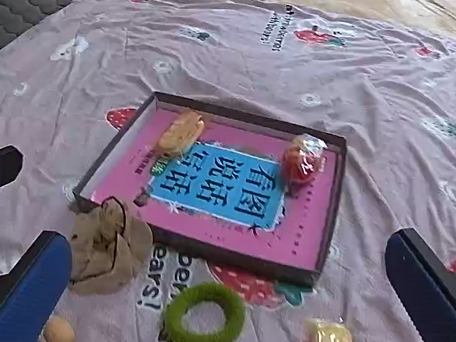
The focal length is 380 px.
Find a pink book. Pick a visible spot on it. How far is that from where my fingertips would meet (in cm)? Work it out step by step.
Where the fingertips would meet: pixel (234, 228), depth ≈ 12.9 cm
Pink book: pixel (303, 222), depth ≈ 44.8 cm
Ahead = object depth − fingertip depth = 44.8 − 12.9 = 31.9 cm
Right of the fingertips ≈ 8.6 cm
Down from the fingertips ≈ 8.5 cm
Distance = √(ahead² + right² + down²) = √(31.9² + 8.6² + 8.5²) = 34.1 cm
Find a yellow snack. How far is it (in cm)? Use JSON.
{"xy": [182, 131], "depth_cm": 52.8}
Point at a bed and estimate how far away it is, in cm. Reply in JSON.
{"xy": [455, 12], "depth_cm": 113.8}
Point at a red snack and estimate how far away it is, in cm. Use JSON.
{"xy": [301, 160], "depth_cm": 47.0}
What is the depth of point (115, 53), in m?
0.73
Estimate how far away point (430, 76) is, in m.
0.72
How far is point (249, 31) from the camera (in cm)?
82.5
